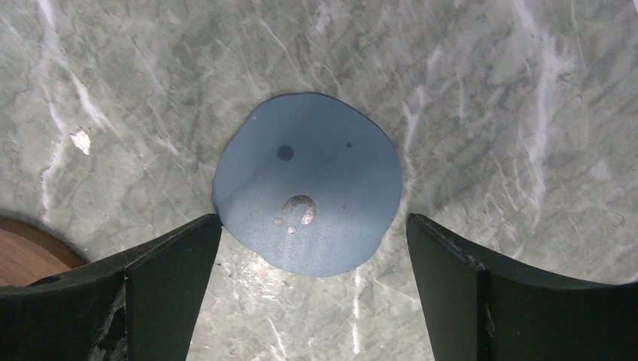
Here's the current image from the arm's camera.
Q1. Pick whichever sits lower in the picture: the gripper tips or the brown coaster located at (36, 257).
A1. the brown coaster located at (36, 257)

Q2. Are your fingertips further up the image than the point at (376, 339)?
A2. yes

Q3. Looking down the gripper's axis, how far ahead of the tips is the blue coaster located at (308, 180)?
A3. about 11 mm

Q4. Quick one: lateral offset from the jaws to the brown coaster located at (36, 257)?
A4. 131 mm left

